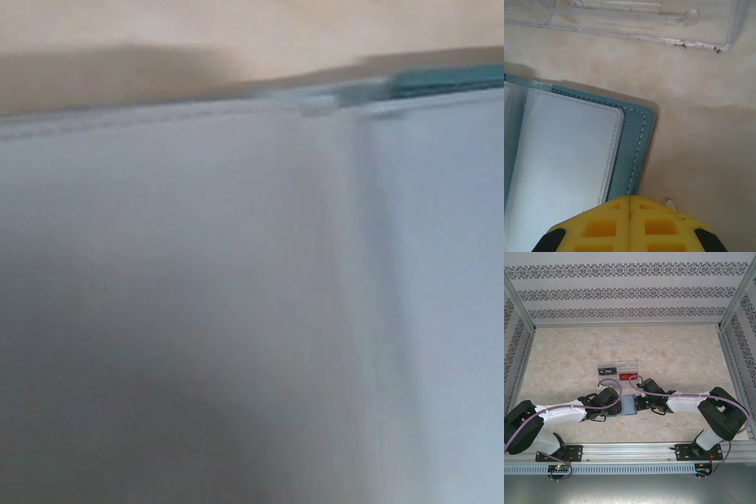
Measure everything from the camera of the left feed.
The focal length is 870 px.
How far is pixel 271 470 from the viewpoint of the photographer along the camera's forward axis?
4.17 inches

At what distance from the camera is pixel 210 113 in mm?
106

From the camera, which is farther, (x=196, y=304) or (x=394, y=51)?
(x=394, y=51)

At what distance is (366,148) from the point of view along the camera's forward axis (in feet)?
0.376

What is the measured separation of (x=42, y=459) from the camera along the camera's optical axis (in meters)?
0.095

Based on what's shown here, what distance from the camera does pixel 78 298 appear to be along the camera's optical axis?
9.8cm

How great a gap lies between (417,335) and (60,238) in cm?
4.8

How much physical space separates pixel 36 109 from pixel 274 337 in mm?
41

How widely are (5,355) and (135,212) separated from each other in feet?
0.073

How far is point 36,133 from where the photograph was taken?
0.319 ft

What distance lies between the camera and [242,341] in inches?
4.15

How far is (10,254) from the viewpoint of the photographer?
0.312 feet

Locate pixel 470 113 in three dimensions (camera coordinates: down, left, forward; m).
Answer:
(-0.018, -0.029, 0.121)

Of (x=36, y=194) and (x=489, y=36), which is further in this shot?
(x=489, y=36)

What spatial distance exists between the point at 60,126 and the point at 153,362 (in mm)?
29

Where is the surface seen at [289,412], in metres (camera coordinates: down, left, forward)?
(0.020, -0.004, 0.107)

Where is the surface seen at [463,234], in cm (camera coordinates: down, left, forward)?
(-0.2, -2.8, 12.0)

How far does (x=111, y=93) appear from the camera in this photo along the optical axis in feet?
0.369

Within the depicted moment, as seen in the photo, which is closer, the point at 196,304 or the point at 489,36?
the point at 196,304

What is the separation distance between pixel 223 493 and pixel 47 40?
0.060 metres
